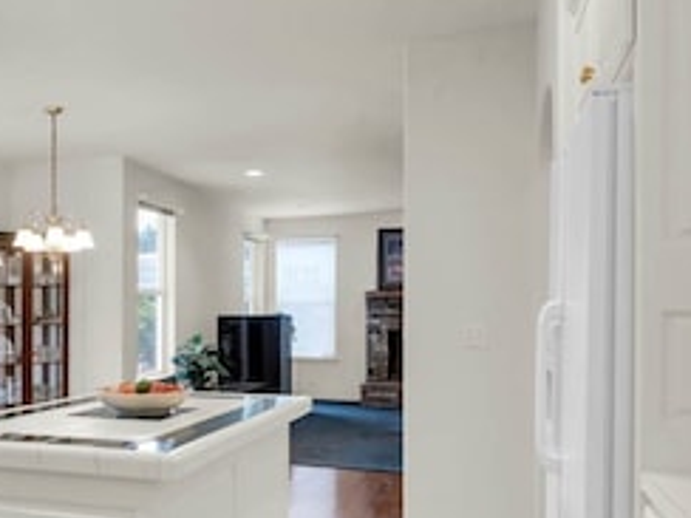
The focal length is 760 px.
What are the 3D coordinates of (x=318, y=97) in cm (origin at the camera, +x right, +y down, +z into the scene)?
(-22, -104, 497)

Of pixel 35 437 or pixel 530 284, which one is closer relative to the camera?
pixel 35 437

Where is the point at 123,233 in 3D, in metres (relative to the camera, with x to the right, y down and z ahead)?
(-1.97, -0.23, 6.37)

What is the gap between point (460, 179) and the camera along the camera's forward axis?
395cm

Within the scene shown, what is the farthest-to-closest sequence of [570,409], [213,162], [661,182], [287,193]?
1. [287,193]
2. [213,162]
3. [570,409]
4. [661,182]

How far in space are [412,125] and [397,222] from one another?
585 centimetres

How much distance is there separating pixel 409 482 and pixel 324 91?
2420mm

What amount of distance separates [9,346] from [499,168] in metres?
4.13

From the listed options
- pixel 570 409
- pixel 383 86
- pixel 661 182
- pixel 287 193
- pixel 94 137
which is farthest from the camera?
pixel 287 193

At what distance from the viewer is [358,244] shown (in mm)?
10062

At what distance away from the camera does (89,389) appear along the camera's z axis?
639cm

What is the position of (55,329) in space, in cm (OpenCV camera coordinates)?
(-253, 61, 616)

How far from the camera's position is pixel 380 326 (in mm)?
9638

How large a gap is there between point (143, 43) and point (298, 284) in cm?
665

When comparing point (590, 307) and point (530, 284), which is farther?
point (530, 284)

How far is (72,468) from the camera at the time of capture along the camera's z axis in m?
1.69

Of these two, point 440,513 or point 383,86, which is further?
point 383,86

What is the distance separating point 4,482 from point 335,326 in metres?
8.37

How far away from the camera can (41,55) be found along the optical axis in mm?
3846

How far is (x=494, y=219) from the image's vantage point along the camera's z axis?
3.91 m

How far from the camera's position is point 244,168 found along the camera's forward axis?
719 cm

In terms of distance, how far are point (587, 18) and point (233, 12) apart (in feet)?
5.67

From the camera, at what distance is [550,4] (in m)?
3.09
